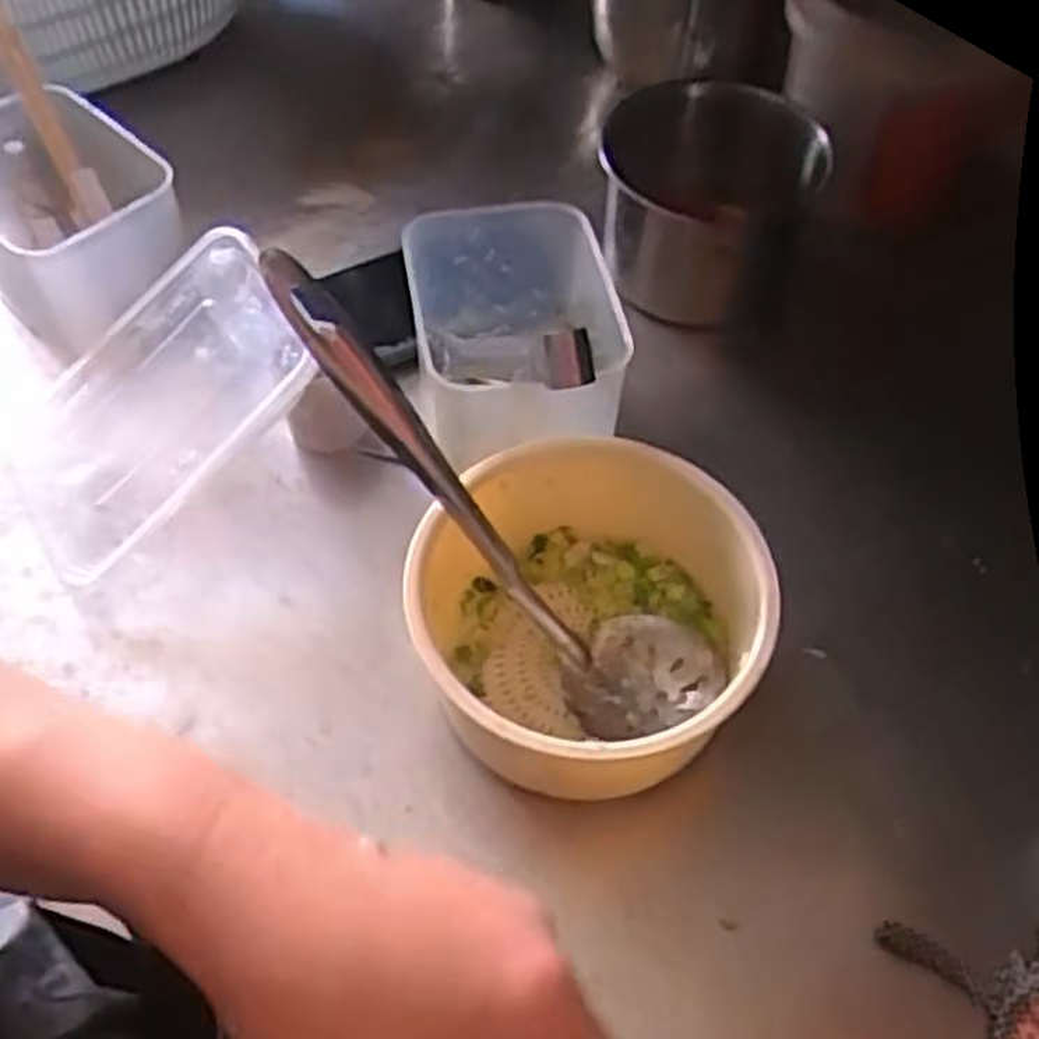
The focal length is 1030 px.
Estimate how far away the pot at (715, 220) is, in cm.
58.5
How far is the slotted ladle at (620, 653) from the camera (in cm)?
42.8
